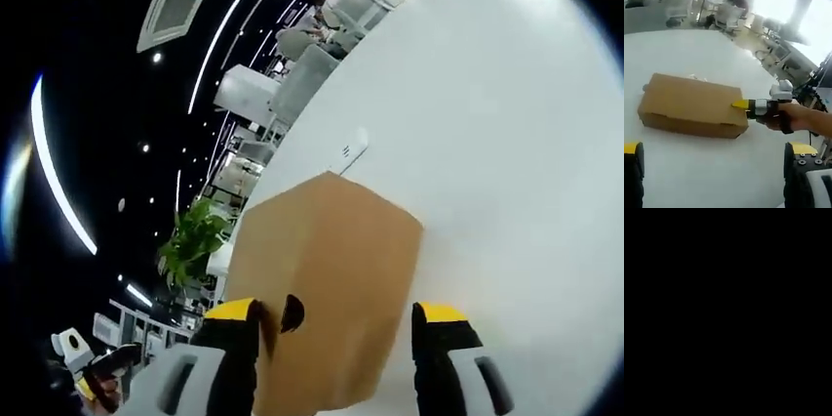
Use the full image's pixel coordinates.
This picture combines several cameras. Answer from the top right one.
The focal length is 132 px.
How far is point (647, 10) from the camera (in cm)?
89.4
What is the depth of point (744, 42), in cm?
353.9
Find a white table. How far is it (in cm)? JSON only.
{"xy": [692, 186], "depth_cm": 26.7}
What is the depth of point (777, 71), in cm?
240.3
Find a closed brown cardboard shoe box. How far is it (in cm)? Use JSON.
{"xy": [691, 111], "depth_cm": 33.5}
